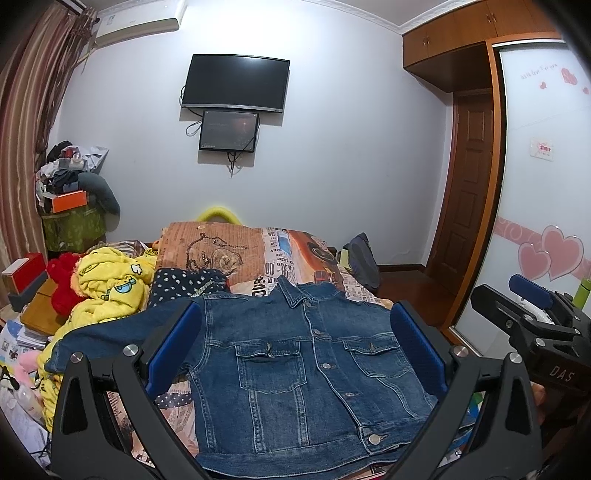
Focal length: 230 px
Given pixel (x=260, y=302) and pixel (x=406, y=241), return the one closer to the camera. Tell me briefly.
Going with pixel (x=260, y=302).
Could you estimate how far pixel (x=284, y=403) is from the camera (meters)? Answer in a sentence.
It's about 0.254 metres away.
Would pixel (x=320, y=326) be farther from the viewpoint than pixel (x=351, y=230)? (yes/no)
No
